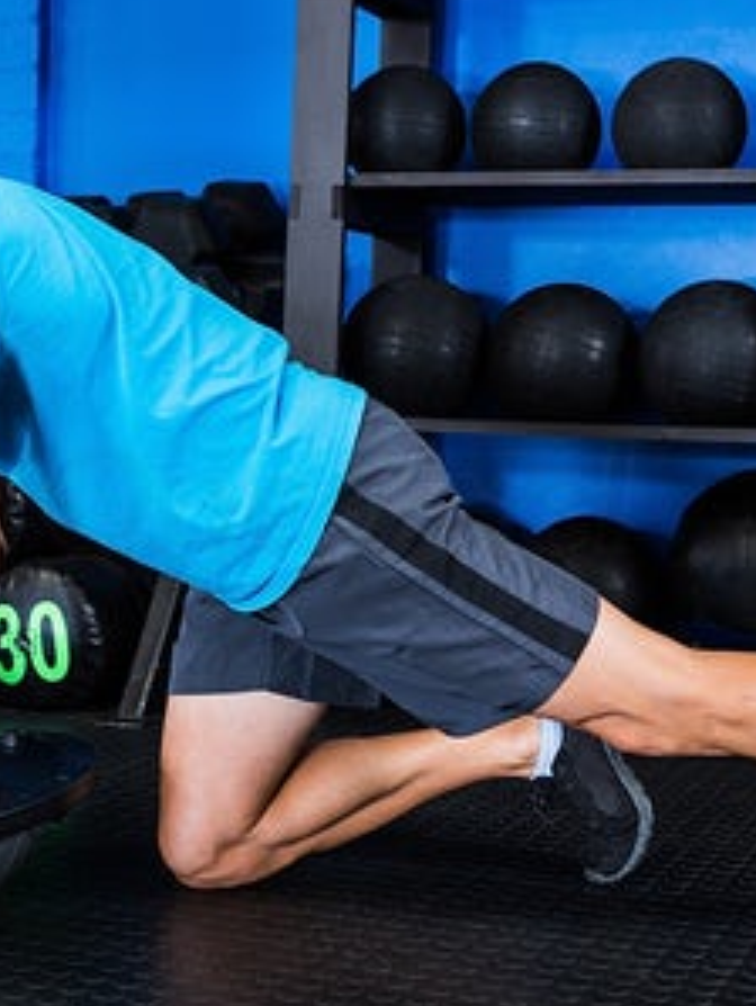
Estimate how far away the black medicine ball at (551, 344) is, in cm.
340.4
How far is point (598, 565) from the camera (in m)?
3.44
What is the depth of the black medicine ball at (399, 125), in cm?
352.5
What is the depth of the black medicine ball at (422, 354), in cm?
348.6
